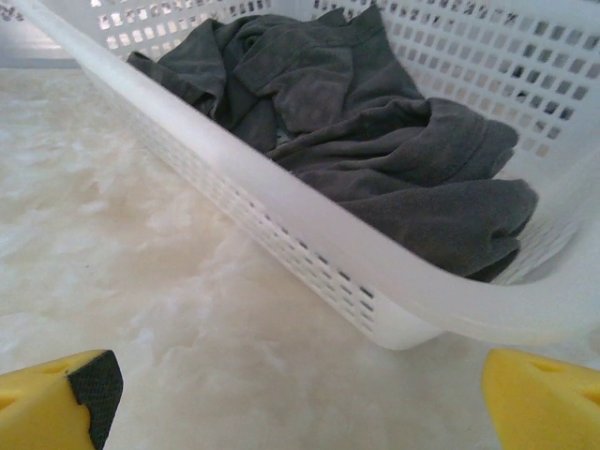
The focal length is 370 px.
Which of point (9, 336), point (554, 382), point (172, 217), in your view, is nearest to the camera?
point (554, 382)

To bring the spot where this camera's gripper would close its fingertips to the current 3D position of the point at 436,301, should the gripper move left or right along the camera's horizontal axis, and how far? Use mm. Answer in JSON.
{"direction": "right", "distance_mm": 30}

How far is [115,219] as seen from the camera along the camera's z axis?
23.9 cm

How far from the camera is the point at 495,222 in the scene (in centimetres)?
14.3

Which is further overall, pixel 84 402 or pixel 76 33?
pixel 76 33

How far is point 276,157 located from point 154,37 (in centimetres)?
17.7

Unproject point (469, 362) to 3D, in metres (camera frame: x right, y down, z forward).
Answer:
(0.083, 0.065, 0.179)

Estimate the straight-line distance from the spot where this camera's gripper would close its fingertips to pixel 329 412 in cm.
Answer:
8.3

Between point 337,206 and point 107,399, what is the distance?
0.074m

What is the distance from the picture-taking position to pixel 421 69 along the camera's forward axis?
30.9cm

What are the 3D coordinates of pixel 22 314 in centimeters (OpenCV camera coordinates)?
(-14.5, 4.5, 19.1)

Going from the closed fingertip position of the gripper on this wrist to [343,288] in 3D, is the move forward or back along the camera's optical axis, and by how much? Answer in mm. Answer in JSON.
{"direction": "forward", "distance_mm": 61}

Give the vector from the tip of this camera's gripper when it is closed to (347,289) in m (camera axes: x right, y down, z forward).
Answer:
(0.019, -0.011, 0.058)

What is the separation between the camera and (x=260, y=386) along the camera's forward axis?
0.554 ft

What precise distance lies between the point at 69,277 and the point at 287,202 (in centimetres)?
16.8

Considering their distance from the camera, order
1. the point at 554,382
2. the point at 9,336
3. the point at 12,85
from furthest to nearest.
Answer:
1. the point at 12,85
2. the point at 9,336
3. the point at 554,382

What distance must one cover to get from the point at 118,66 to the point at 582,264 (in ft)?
0.579

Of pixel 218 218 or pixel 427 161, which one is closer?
pixel 427 161

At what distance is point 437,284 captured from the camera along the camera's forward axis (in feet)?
0.279

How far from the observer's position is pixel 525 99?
26.5 centimetres

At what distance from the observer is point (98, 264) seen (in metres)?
0.214

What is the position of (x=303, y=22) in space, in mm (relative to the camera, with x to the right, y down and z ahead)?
(3, -170, 303)

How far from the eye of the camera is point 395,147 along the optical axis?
185mm

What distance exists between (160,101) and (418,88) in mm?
249

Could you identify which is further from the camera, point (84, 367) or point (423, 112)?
point (423, 112)

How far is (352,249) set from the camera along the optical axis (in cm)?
9.3

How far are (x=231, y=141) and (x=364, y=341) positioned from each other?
121 mm
